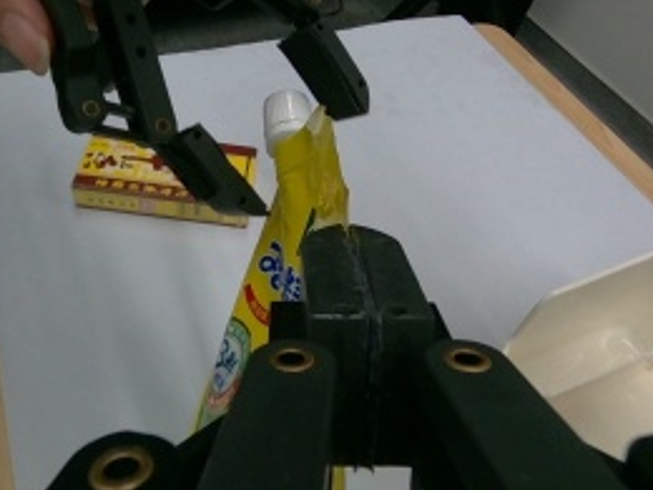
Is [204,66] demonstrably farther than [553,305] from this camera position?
Yes

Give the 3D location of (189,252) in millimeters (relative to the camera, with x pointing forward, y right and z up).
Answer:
(364, -93, -5)

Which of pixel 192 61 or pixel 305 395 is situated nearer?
pixel 305 395

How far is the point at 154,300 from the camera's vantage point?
0.339 m

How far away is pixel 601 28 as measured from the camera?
1.488m

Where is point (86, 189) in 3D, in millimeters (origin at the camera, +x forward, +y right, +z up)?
(357, -161, 37)

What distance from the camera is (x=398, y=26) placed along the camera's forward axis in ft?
1.877

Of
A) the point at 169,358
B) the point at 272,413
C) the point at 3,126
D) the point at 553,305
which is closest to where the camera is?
the point at 272,413

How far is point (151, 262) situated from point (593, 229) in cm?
33.5

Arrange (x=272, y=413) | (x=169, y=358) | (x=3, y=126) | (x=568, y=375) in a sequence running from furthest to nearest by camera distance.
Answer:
(x=3, y=126) → (x=568, y=375) → (x=169, y=358) → (x=272, y=413)

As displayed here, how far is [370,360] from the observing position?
8.4 cm

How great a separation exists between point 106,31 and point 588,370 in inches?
13.23

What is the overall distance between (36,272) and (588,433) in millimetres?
352

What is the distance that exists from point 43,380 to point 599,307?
0.320 meters

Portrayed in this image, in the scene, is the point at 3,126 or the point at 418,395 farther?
the point at 3,126

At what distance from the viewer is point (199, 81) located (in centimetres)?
47.2

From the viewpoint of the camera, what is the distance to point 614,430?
1.095ft

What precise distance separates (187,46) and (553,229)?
4.273ft

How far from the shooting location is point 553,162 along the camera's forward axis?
1.568 feet

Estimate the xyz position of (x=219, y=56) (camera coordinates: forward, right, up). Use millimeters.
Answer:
(498, -99, 175)

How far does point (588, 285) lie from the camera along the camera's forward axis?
28.5 cm

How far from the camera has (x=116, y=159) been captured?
0.372 metres

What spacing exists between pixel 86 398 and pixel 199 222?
0.139 m
